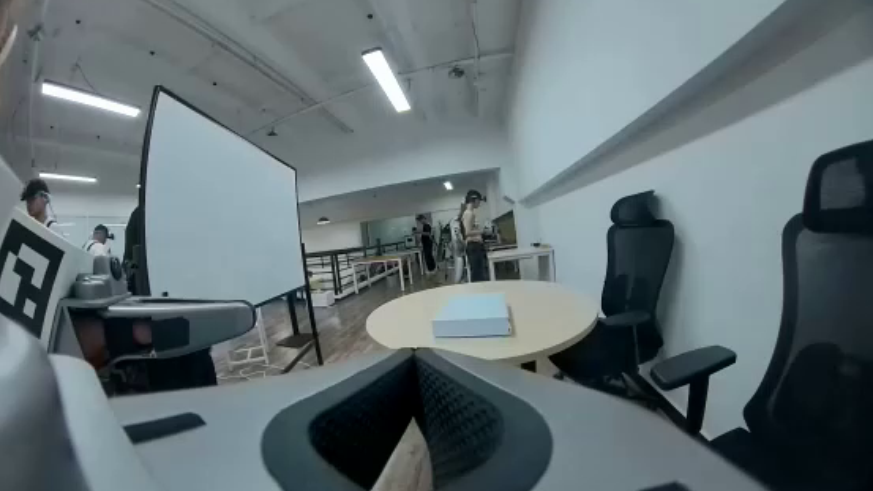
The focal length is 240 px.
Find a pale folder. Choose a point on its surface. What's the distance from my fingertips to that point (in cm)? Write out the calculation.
Where the fingertips would meet: at (396, 343), depth: about 10.7 cm
Pale folder: at (466, 318), depth: about 69.9 cm
Ahead = object depth - fingertip depth = 69.9 - 10.7 = 59.2 cm
Right of the fingertips: about 17.7 cm
Down from the fingertips: about 21.2 cm
Straight-line distance = sqrt(ahead^2 + right^2 + down^2) = sqrt(59.2^2 + 17.7^2 + 21.2^2) = 65.3 cm
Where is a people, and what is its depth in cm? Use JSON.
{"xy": [471, 221], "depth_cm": 293.9}
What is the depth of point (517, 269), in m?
5.082
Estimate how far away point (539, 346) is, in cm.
55.3
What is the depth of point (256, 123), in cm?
391.1
